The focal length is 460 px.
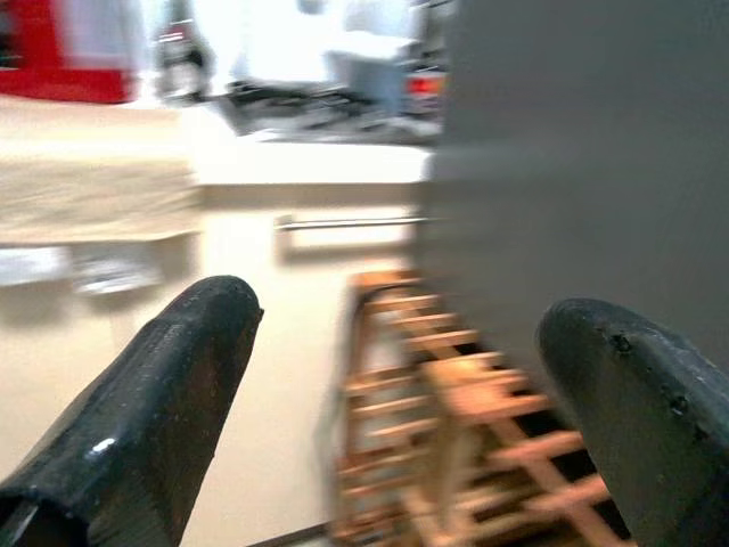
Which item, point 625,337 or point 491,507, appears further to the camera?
point 491,507

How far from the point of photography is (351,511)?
32.75 inches

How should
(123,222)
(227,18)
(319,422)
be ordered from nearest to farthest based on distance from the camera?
(123,222) → (319,422) → (227,18)

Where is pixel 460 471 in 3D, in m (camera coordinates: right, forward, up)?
(0.096, 0.441, -0.195)

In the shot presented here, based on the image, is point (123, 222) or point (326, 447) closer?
point (123, 222)

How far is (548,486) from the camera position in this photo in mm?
352

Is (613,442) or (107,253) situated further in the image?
(107,253)

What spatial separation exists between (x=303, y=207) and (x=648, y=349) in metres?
0.511

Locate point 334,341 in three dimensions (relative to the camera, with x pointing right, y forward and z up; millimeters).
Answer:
(-40, 673, -106)

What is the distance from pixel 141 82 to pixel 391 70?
1.574 ft

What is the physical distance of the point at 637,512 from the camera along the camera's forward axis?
2.91 inches

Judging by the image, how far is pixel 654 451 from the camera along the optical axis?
6.8cm

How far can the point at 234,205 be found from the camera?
1.742 ft

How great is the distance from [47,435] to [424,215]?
1.793 ft

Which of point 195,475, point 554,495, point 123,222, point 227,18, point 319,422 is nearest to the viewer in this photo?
point 195,475

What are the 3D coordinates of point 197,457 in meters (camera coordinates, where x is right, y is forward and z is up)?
(-0.026, 0.074, -0.030)

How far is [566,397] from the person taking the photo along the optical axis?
94 millimetres

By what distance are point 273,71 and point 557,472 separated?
0.727m

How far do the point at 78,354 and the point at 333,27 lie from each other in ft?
2.099

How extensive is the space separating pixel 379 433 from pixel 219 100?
632mm

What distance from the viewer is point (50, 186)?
1.442 feet

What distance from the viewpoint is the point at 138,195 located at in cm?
47.0

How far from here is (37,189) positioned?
436mm
